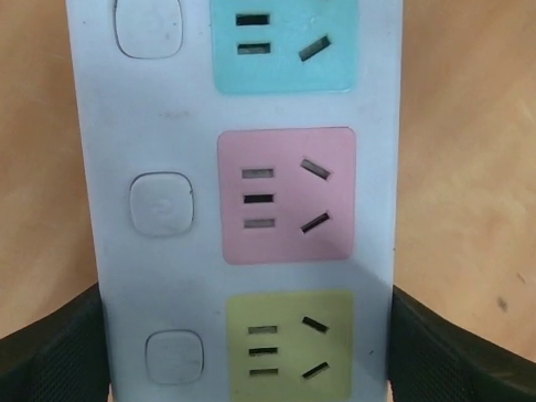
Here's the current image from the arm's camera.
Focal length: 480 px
Give the lateral move that would center the gripper on the white power strip located at (237, 50).
=> Left: 0.4 cm.
Find the distance between the white power strip located at (237, 50) and the camera.
=> 10.4 cm.
